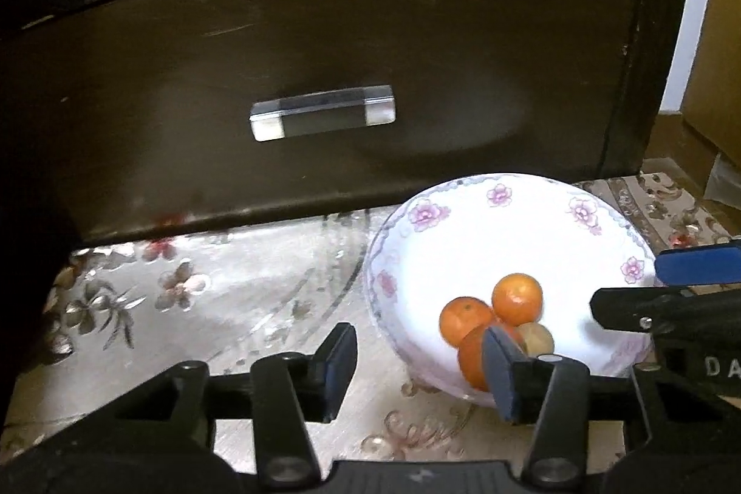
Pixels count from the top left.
The metal handle near (322, 111) vs the small brownish fruit near (537, 338), which is nearer the lens?
Options: the small brownish fruit | the metal handle
the small brownish fruit
Planning a pinch grasp: is the metal handle near (322, 111) narrower than the 5.8cm finger gap?
Options: No | Yes
Yes
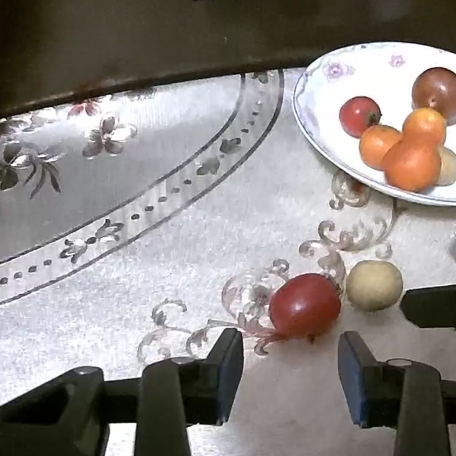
The loose red tomato near (306, 305) vs the small red tomato near (359, 115), which is nearer the lens?
Options: the loose red tomato | the small red tomato
the loose red tomato
